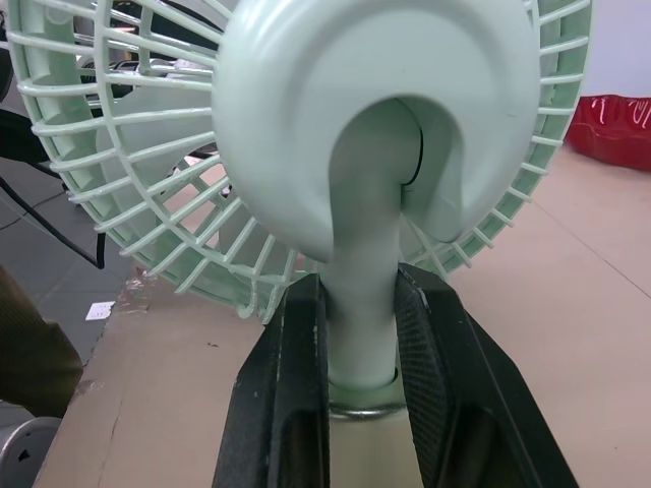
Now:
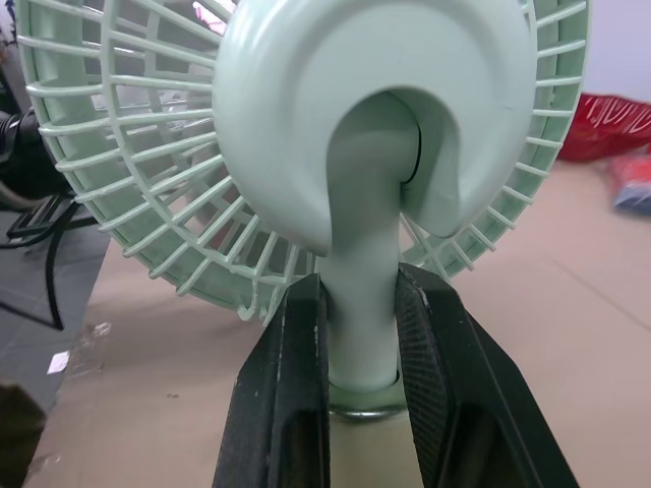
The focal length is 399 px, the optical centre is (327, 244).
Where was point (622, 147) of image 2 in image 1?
out of view
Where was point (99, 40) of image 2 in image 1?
moved
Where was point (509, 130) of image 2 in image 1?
moved
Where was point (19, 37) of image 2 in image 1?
moved
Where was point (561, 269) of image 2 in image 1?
[623, 280]
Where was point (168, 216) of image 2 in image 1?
moved
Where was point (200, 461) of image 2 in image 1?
hidden
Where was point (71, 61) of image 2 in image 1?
moved
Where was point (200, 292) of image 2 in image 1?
on the gripper
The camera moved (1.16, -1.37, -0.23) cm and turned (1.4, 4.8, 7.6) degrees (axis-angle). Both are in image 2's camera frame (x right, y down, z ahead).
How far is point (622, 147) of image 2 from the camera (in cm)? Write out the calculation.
Same point in image 1: out of view, so can't triangulate
Depth by eye ≈ 45.5 cm
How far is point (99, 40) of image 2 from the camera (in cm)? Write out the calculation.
Same point in image 1: it moved, so can't triangulate
Depth by eye ≈ 8.2 cm
